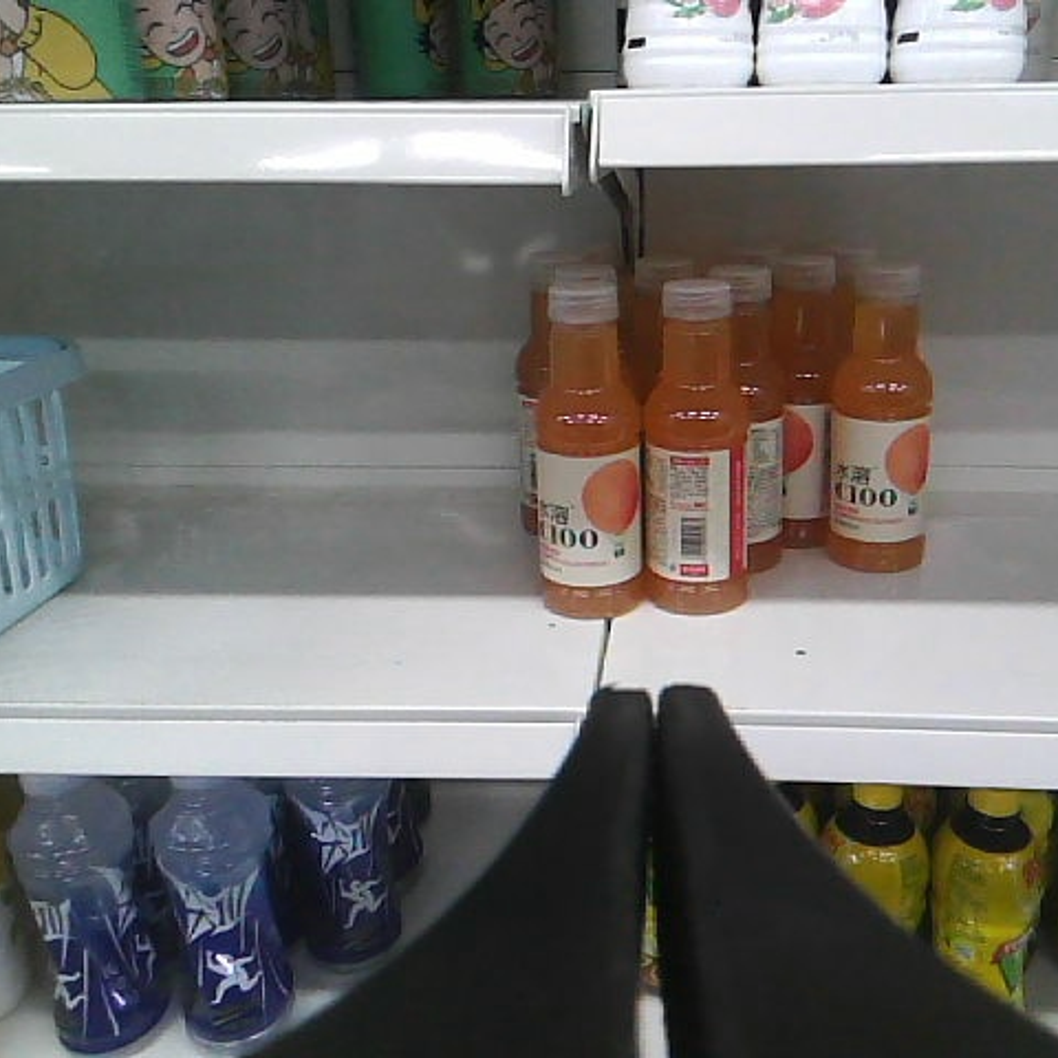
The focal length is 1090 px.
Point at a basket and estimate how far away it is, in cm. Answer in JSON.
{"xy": [14, 508], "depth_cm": 63.7}
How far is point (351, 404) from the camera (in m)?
0.865
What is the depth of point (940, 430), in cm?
84.9
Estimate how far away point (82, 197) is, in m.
0.823
